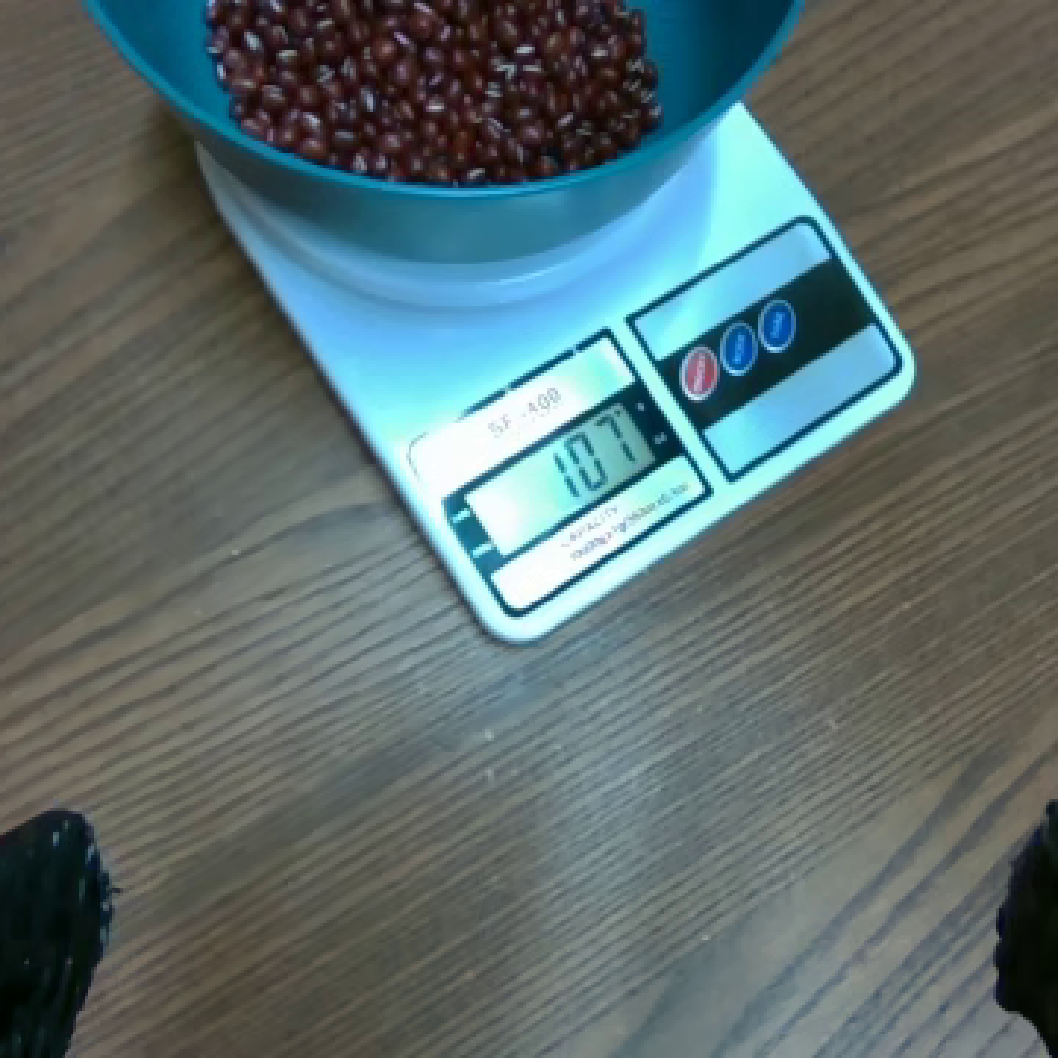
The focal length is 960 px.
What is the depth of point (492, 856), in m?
0.256
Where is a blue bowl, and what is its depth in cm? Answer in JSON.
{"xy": [456, 224], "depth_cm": 20.7}
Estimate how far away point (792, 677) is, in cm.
27.6
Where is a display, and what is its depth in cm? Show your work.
Pixel: (592, 456)
Opposite edges: (484, 525), (639, 429)
Span in pixels = √((639 - 484)² + (525 - 429)²) = 182 px
Actual span ≈ 5.1 cm
Depth = focal length · actual span / span in pixels = 960 · 5.1 / 182 = 26.9 cm
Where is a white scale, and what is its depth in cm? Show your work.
Pixel: (592, 386)
Opposite edges: (349, 409), (770, 141)
Span in pixels = √((770 - 349)² + (409 - 141)²) = 499 px
Actual span ≈ 15.1 cm
Depth = focal length · actual span / span in pixels = 960 · 15.1 / 499 = 29.1 cm
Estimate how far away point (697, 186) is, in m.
0.282
